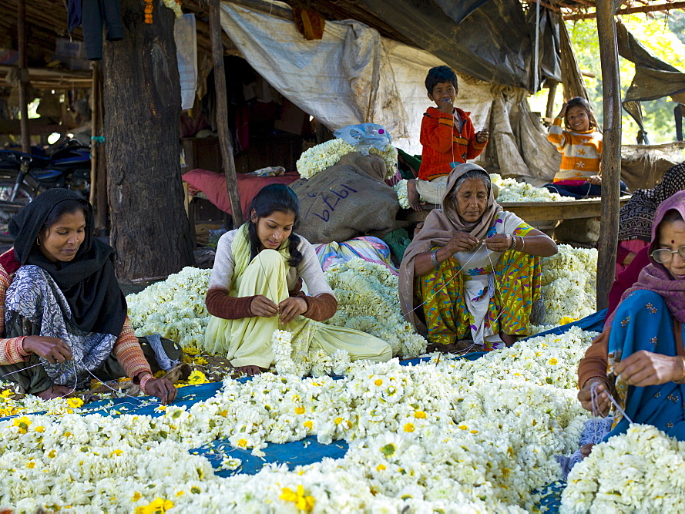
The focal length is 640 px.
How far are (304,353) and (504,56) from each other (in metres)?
5.62

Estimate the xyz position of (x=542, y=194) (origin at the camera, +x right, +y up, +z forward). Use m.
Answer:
(1.83, 0.57, 5.86)

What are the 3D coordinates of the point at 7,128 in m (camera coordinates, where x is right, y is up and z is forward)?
(-7.02, 2.70, 13.51)

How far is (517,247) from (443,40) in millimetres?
4102

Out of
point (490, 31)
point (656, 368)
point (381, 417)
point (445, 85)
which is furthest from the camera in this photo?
point (490, 31)

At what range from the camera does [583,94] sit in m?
9.10

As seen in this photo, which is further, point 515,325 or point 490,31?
point 490,31

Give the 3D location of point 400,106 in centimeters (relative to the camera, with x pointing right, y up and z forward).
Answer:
(68, 177, 755)

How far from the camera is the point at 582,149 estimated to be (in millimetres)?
6636

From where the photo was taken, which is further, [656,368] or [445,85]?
[445,85]

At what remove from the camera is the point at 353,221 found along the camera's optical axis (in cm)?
535

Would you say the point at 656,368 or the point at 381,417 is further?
the point at 381,417

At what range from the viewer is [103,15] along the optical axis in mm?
5265

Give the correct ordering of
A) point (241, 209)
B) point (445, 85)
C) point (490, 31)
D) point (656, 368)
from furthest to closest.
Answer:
point (490, 31)
point (241, 209)
point (445, 85)
point (656, 368)

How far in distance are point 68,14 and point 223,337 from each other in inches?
142

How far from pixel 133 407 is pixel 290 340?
914 mm

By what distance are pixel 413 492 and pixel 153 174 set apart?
4.47 metres

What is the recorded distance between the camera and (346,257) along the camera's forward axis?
16.7 feet

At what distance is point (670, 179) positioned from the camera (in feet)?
13.4

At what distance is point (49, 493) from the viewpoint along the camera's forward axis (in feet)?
6.72

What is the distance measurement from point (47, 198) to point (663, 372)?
99.8 inches

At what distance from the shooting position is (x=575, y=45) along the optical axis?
598 inches

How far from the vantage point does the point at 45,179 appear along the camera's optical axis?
863 cm
